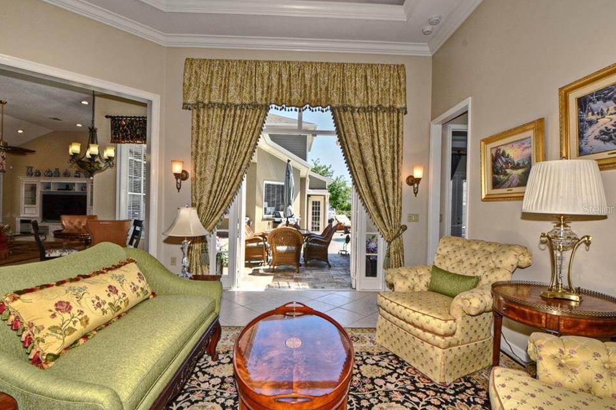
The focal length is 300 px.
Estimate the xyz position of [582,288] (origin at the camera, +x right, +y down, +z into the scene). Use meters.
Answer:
(1.89, 0.58, 2.07)

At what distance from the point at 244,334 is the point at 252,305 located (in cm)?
220

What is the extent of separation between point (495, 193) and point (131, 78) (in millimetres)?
4443

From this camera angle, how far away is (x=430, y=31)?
3.82m

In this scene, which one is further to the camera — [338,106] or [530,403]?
[338,106]

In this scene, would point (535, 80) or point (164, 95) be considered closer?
point (535, 80)

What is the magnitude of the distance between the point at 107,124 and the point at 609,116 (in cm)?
682

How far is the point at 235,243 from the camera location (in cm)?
455

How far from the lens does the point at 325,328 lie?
2023mm

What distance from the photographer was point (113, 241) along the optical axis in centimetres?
399

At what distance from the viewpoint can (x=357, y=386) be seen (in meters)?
2.24

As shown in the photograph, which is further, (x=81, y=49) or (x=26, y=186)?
(x=26, y=186)

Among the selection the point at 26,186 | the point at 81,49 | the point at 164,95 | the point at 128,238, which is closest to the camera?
the point at 81,49

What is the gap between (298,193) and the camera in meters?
11.2

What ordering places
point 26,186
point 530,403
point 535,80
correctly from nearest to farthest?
point 530,403, point 535,80, point 26,186

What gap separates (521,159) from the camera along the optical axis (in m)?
2.64

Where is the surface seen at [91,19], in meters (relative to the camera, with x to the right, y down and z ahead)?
(-2.51, -2.15, 3.54)

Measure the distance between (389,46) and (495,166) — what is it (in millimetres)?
2308

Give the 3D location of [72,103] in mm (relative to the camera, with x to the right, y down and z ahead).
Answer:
(-4918, -2118, 6342)

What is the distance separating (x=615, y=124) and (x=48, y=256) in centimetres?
663

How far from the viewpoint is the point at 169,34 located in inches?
160

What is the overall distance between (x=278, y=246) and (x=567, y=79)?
454 centimetres

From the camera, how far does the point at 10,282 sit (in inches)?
62.7
